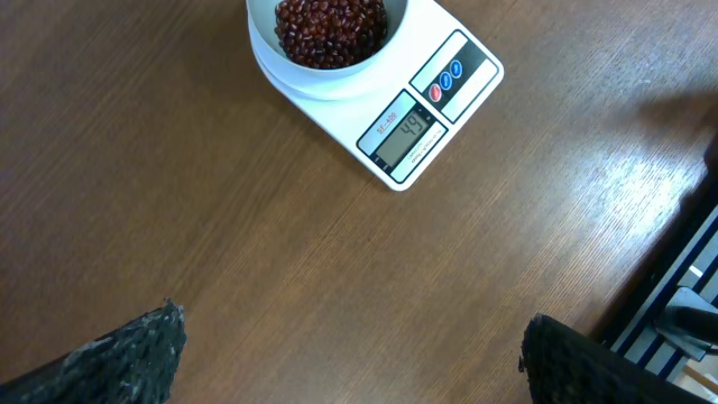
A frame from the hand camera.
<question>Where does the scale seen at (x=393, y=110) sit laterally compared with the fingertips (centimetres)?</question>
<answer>right: 3.0</answer>
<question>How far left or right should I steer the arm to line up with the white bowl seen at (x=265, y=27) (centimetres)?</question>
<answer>left: 7.4</answer>
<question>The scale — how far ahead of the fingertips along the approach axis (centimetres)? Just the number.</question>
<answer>25.9</answer>
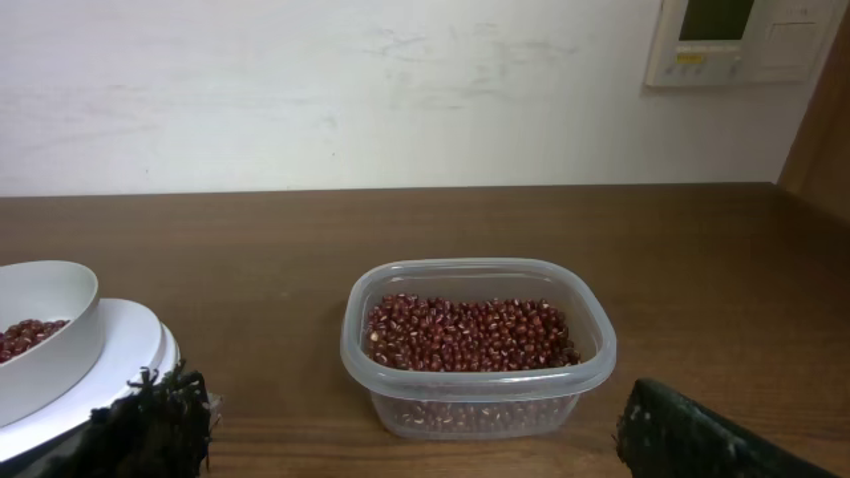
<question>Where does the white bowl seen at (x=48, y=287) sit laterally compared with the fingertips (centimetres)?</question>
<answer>left: 26.5</answer>
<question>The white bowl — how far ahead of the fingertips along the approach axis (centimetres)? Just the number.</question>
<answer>18.6</answer>
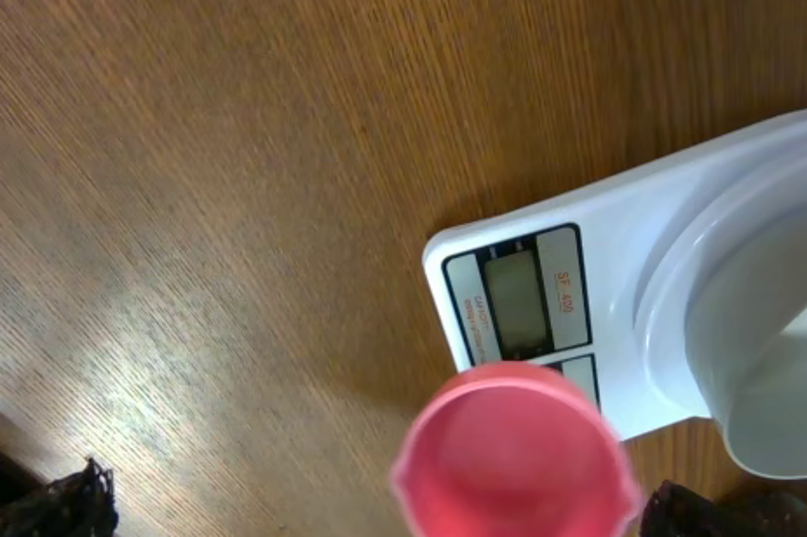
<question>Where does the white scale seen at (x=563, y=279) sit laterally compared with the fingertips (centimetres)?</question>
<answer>right: 7.4</answer>
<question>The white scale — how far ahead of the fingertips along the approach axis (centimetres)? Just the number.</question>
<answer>14.7</answer>
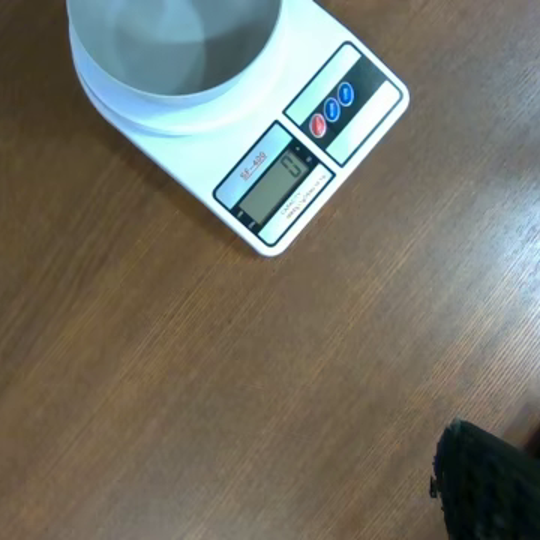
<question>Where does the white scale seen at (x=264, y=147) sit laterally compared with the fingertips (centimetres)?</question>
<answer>right: 3.2</answer>
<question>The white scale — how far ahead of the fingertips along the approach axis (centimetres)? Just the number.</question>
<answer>25.9</answer>
